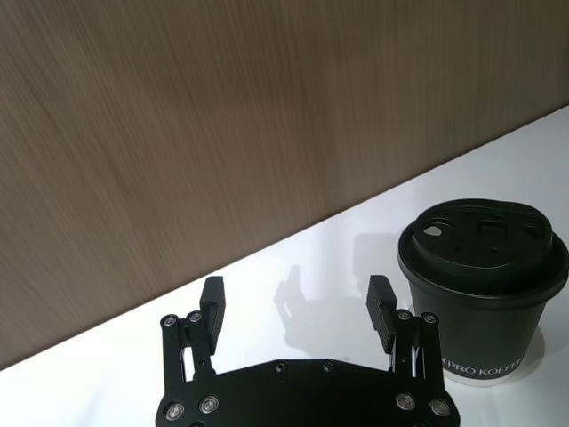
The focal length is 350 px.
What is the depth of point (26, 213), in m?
0.301
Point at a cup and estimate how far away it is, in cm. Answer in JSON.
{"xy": [483, 262], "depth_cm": 17.9}
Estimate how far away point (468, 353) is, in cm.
21.0
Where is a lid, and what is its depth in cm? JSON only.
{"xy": [473, 248], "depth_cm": 19.0}
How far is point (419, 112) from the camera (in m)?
0.458
